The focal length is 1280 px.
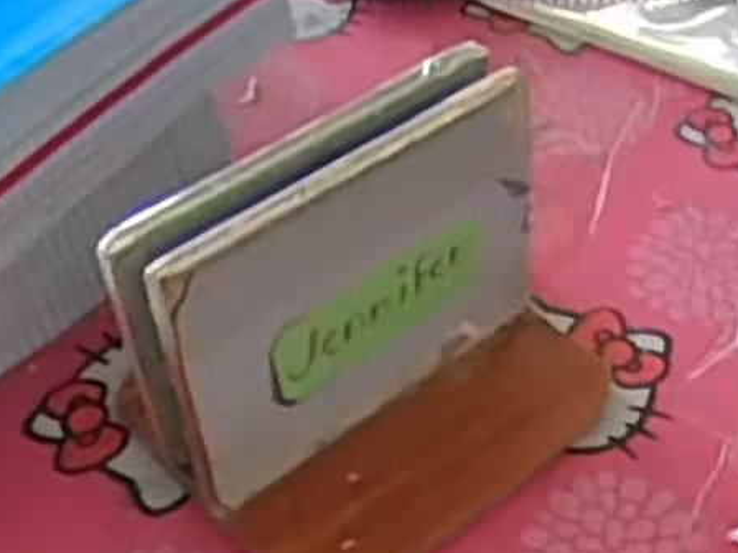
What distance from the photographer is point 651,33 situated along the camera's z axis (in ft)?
2.087

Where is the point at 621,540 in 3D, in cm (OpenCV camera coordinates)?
(8.7, 9.1, 43.5)

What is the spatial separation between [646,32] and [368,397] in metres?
0.277

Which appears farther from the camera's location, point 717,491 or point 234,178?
point 717,491

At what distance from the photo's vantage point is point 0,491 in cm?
46.8

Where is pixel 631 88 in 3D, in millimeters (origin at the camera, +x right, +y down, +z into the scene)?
(127, -91, 606)

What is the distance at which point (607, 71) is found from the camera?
2.057ft

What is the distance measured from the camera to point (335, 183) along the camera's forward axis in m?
0.402

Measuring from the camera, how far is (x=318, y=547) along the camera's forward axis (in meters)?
0.435

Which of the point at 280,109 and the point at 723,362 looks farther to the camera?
the point at 280,109

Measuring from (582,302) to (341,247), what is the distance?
0.454 feet

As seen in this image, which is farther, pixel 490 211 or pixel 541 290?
pixel 541 290

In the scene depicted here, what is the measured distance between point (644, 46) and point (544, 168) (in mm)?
108

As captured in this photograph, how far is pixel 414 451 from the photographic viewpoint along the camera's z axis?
462 mm

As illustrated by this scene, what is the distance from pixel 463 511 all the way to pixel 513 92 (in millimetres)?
146

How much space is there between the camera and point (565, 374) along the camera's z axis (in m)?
0.484

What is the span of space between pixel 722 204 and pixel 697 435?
0.429 ft

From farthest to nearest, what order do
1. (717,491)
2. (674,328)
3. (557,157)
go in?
(557,157) → (674,328) → (717,491)

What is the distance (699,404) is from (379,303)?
13.2 cm

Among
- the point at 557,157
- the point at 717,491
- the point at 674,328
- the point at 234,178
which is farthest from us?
the point at 557,157

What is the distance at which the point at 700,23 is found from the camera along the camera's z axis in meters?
0.633

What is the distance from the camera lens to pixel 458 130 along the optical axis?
424 mm

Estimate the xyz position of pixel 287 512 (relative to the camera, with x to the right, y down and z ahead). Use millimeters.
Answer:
(-27, 81, 445)
